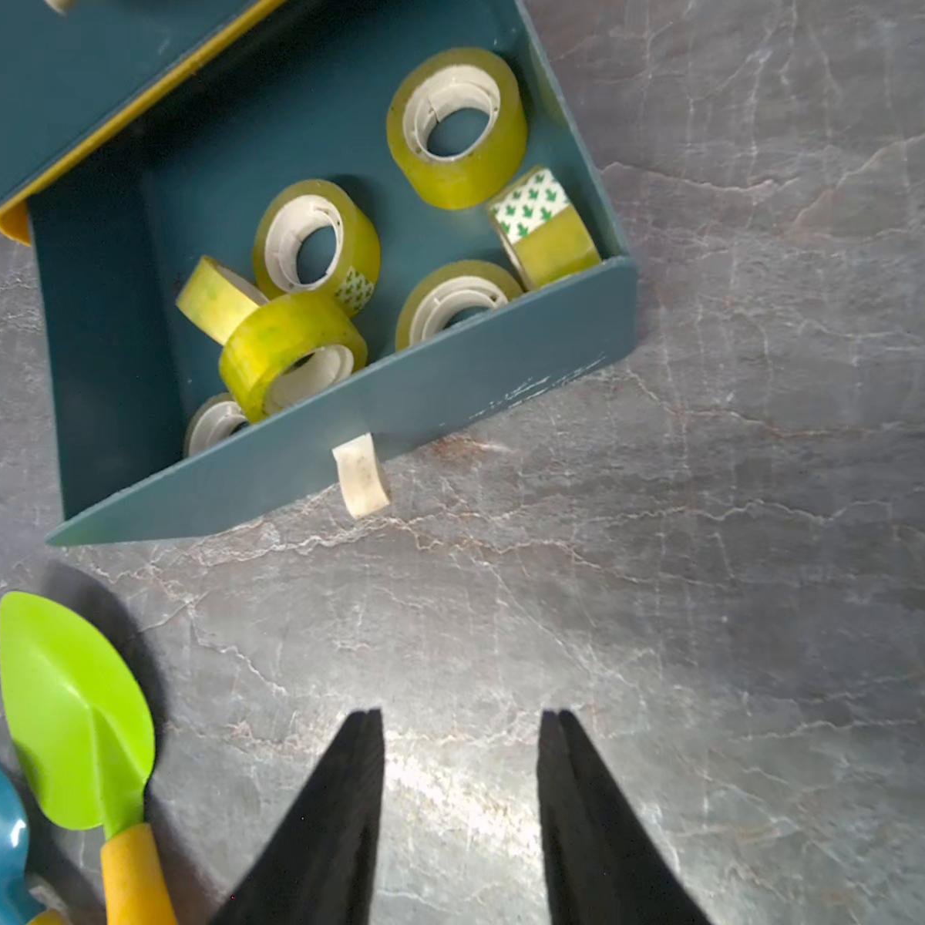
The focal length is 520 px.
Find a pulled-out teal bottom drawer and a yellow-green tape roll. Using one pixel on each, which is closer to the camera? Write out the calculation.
Pulled-out teal bottom drawer: pixel (274, 120), depth ≈ 23.4 cm
Yellow-green tape roll: pixel (463, 79), depth ≈ 18.7 cm
Depths: 18.7 < 23.4
Answer: yellow-green tape roll
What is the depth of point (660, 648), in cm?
15.8
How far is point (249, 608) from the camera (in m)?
0.209
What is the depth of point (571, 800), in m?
0.072
